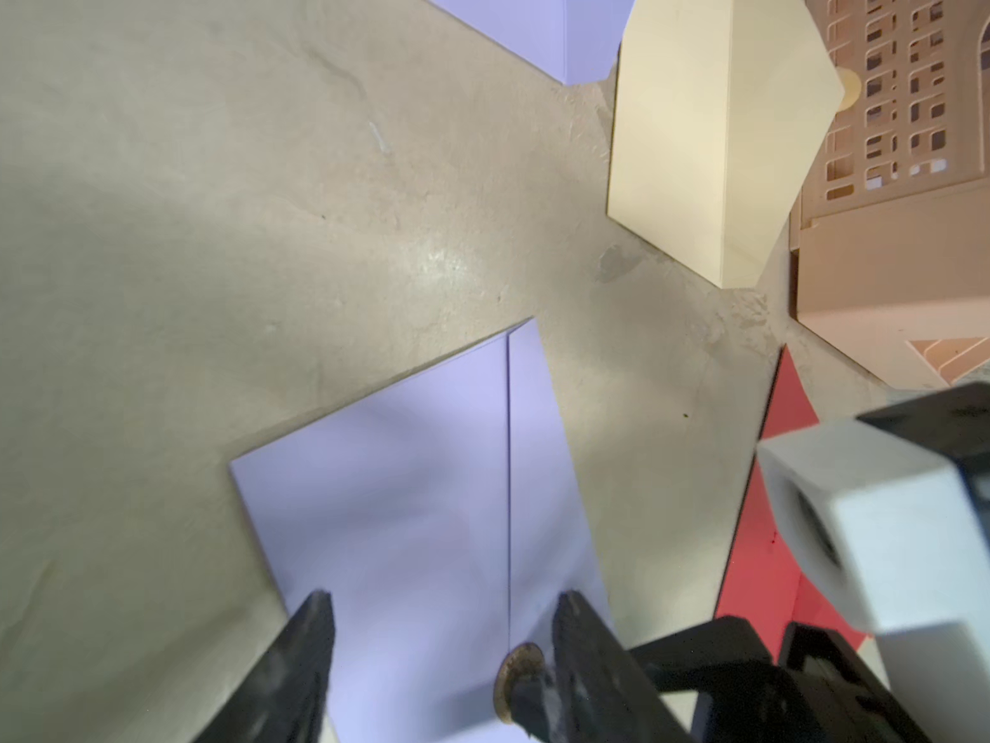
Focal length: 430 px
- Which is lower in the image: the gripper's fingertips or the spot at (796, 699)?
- In the image, the spot at (796, 699) appears lower than the gripper's fingertips.
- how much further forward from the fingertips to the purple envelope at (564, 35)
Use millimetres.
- Projected onto the approach axis, the distance from the fingertips to the purple envelope at (564, 35) comes to 149 mm.
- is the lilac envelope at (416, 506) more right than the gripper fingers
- no
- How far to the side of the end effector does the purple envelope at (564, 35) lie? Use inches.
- The lateral move that lines the hand up with the purple envelope at (564, 35) is 2 in right.
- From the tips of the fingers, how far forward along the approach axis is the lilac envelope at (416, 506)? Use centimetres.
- The forward offset of the lilac envelope at (416, 506) from the gripper's fingertips along the approach axis is 3 cm.
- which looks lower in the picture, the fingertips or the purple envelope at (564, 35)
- The fingertips are lower in the picture.
